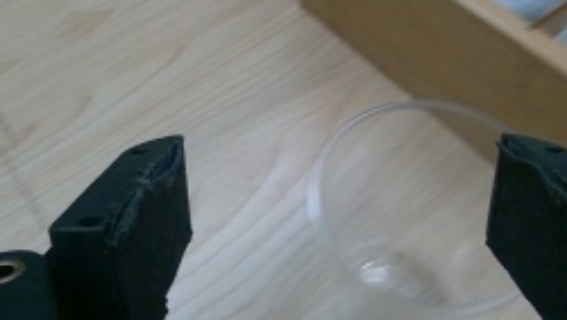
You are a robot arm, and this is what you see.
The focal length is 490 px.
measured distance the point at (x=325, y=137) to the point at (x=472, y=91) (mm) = 79
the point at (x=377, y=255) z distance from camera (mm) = 227
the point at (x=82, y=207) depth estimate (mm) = 79
